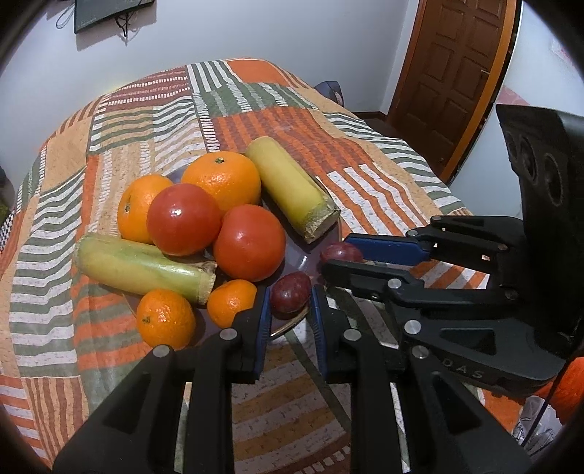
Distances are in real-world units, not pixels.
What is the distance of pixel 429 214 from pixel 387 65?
2004 millimetres

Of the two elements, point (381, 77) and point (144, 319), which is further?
point (381, 77)

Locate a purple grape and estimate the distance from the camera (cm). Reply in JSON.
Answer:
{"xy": [289, 291], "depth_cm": 11.9}

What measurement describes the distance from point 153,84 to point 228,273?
1.556 feet

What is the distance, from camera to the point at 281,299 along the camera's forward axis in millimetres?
118

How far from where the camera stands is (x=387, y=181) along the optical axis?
24.3cm

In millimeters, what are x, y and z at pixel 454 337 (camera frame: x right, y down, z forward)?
(65, 41, 66)

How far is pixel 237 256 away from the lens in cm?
13.1

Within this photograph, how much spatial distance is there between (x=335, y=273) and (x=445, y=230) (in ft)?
0.275

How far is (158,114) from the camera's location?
0.978ft

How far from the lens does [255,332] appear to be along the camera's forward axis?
0.083 m

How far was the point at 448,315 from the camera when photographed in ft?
0.257

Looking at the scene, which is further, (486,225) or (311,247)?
(311,247)

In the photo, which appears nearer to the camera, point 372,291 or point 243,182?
point 372,291

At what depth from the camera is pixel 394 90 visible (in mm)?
1598

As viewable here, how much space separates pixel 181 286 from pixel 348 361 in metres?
0.105

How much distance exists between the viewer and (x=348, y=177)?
0.238 meters

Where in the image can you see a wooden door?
(453, 73)

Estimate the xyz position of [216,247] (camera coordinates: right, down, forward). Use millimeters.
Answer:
(-47, 7, 133)
